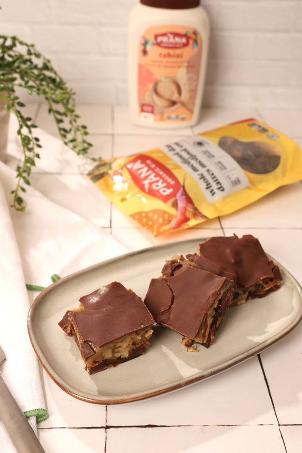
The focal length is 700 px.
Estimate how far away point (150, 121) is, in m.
0.767
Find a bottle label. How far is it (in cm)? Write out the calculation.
Pixel: (168, 73)
Endpoints: (163, 121), (173, 25)
Size in the image = sqrt((173 - 163)**2 + (121 - 25)**2) = 97 px
True size ~ 10.0 cm
Distance = focal length * true size / size in the image = 700 * 10.0 / 97 = 72.2 cm
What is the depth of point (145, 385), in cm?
43.9
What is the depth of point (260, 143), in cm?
66.9
